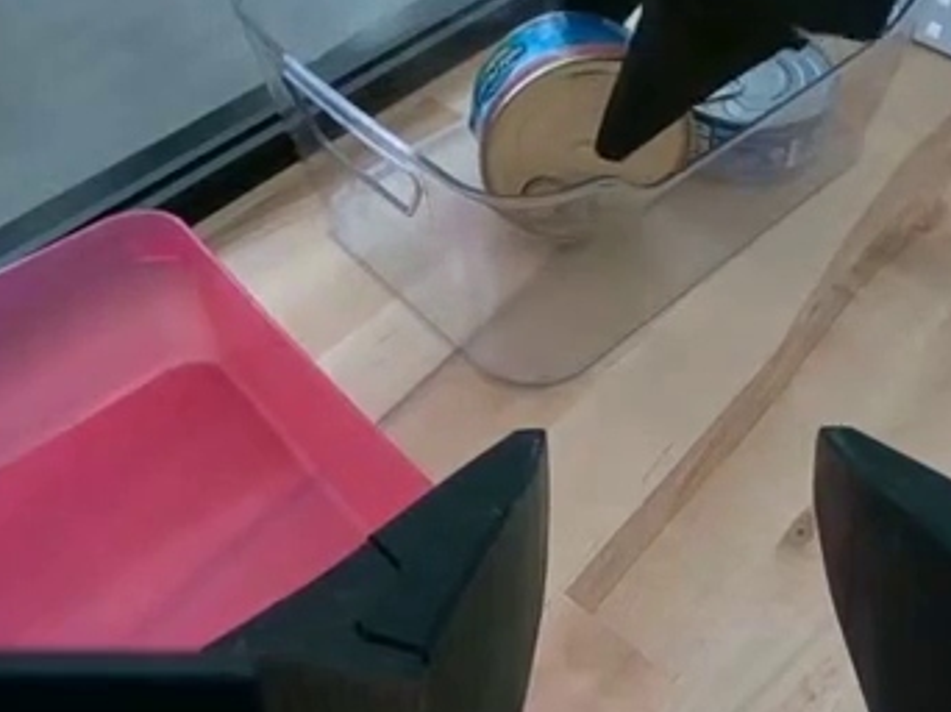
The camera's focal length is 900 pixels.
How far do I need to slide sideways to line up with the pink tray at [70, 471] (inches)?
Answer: Left by 7.7in
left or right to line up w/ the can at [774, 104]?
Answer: Right
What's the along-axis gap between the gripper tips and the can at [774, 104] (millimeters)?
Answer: Around 274mm
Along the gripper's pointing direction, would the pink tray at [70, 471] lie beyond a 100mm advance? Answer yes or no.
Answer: Yes
